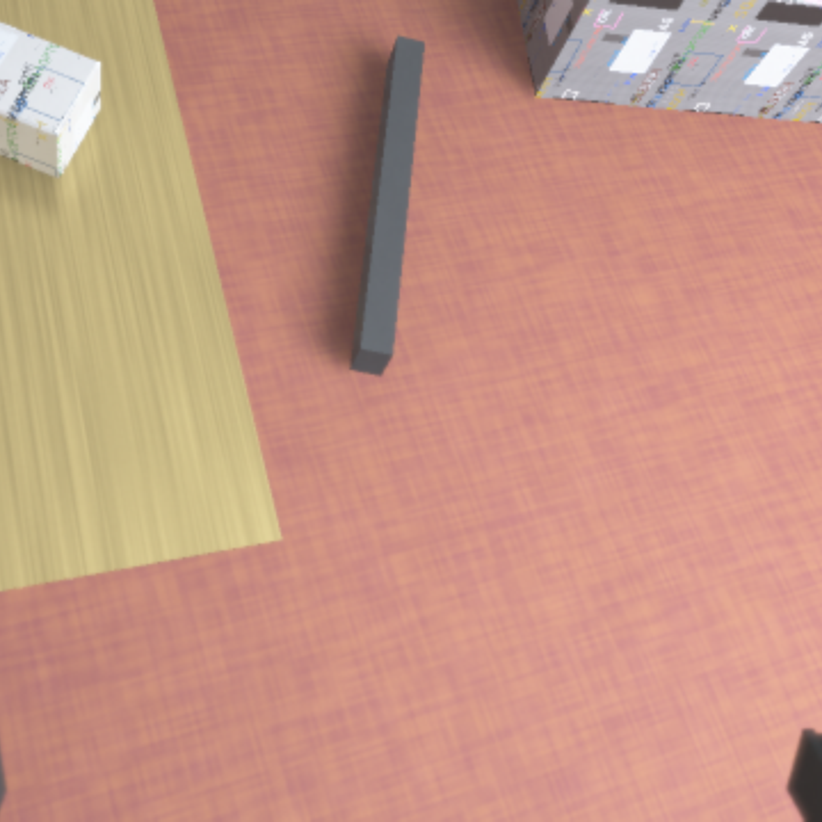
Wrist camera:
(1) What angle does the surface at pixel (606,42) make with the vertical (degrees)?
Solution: 0°.
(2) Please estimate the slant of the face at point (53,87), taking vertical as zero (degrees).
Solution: 90°.
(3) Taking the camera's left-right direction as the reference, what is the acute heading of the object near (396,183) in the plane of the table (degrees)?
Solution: 85°.
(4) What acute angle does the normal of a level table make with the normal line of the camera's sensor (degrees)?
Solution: 30°.
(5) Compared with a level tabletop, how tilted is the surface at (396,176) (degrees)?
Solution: 0°.
